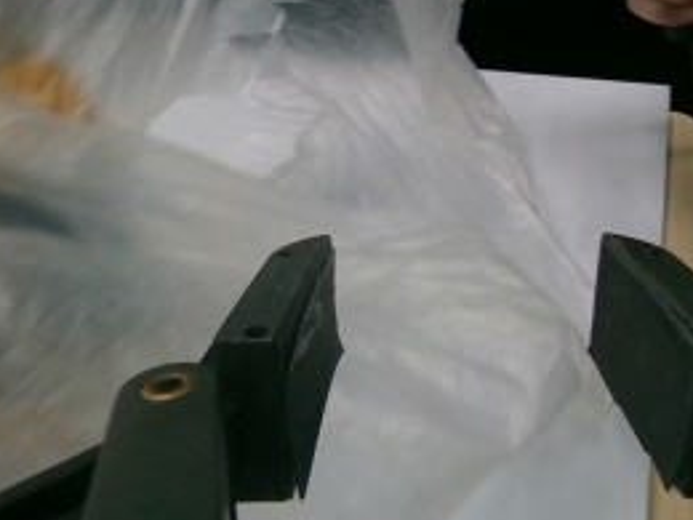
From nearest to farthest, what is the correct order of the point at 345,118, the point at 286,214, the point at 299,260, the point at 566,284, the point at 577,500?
the point at 299,260 → the point at 577,500 → the point at 566,284 → the point at 286,214 → the point at 345,118

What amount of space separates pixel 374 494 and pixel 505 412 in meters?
0.061

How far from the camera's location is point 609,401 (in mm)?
225

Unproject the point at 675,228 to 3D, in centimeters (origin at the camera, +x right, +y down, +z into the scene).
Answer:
(18.7, -1.8, 30.9)

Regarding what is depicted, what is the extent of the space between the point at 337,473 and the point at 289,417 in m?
0.156

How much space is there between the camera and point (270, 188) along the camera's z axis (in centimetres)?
37.0

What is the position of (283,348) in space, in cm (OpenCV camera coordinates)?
(-0.8, 1.1, 7.4)

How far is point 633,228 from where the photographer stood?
307mm

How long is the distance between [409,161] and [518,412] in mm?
202

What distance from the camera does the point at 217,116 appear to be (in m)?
0.444

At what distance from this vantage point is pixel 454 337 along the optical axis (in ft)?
0.857

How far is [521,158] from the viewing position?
371 millimetres

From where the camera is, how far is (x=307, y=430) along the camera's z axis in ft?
0.267

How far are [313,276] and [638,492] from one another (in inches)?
6.78

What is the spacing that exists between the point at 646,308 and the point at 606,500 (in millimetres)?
146

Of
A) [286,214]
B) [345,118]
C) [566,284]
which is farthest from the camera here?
[345,118]

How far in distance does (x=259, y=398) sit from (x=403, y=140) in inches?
13.73

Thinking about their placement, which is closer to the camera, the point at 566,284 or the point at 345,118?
the point at 566,284

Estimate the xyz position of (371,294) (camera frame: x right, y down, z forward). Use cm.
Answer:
(1.3, 1.7, 28.9)

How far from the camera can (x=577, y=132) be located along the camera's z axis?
391mm

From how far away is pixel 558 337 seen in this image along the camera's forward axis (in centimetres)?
25.4

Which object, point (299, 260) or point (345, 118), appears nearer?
point (299, 260)
